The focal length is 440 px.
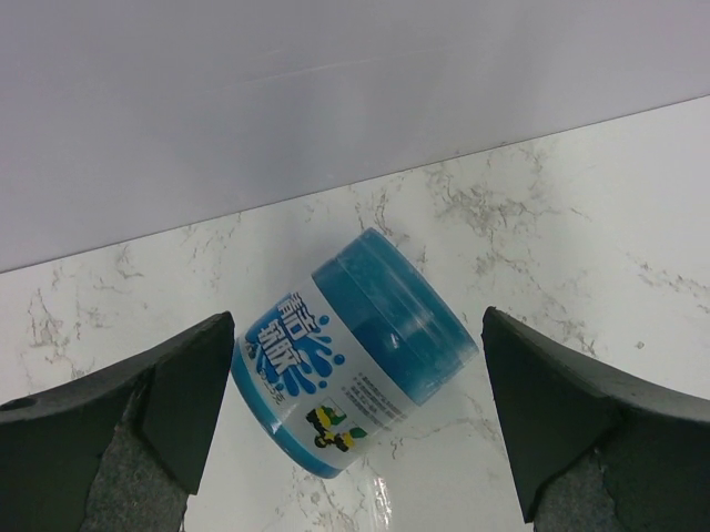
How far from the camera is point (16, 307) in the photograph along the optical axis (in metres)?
0.233

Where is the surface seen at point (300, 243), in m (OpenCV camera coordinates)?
(-0.030, -0.012, 0.216)

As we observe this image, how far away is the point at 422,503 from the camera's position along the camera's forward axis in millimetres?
184

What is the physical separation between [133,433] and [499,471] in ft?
0.495

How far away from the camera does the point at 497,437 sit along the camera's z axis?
185mm

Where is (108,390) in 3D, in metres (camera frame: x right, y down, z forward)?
(-0.049, 0.024, 0.083)

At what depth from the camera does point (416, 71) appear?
146 mm

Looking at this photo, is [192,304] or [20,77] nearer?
[20,77]

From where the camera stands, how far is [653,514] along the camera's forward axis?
0.066m

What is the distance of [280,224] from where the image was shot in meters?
0.220

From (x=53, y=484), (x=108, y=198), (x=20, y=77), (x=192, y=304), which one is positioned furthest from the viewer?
(x=192, y=304)

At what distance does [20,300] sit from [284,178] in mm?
164

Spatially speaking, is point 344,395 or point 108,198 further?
point 108,198

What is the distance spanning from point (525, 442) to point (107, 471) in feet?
0.310

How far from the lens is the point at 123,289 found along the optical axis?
0.226m

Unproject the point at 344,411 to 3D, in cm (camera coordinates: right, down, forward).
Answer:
(-0.5, 4.1, 12.4)

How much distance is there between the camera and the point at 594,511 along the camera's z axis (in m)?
0.079

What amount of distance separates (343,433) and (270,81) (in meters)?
0.111

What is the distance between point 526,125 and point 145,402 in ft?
0.609

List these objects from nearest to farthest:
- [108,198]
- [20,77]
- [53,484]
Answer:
[53,484] < [20,77] < [108,198]

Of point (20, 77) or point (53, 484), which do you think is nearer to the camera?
point (53, 484)

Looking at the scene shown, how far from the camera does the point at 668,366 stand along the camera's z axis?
0.180 m

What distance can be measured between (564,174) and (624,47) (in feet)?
0.197
